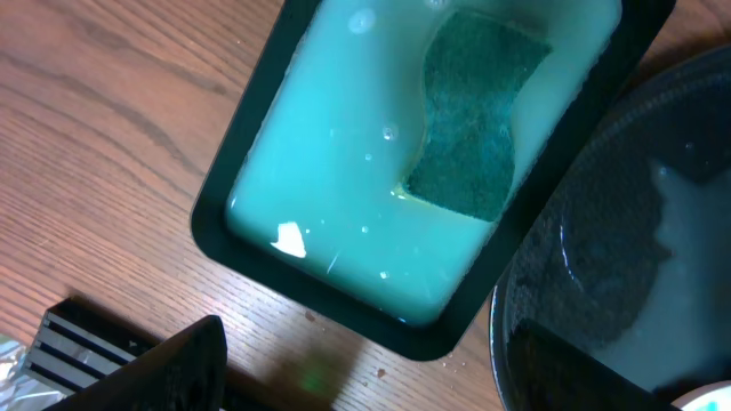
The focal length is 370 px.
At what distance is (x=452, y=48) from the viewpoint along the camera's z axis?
0.196 metres

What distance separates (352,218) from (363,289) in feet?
0.173

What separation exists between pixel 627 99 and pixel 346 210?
195 mm

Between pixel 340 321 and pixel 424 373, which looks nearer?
pixel 340 321

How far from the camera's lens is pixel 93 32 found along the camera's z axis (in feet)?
0.799

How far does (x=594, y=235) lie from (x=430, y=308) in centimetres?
12.4

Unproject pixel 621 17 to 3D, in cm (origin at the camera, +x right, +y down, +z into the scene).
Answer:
(15.7, -11.7, 22.8)

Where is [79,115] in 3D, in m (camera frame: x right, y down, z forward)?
(-0.201, -0.063, 0.254)

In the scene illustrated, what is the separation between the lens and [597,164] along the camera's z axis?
0.243 m

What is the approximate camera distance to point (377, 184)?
0.253m

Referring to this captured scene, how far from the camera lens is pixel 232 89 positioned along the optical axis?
248 millimetres

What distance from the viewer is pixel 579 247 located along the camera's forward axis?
25.5 centimetres

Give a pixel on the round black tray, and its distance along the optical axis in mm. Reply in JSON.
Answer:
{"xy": [571, 251], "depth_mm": 256}

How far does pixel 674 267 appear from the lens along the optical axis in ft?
0.837

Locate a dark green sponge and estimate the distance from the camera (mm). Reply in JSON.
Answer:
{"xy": [474, 114], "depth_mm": 206}

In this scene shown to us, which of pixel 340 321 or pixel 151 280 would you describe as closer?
pixel 340 321

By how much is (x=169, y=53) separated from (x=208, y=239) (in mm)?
126

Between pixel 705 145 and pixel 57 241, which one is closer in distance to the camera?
pixel 705 145

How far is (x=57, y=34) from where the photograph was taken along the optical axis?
0.802 ft
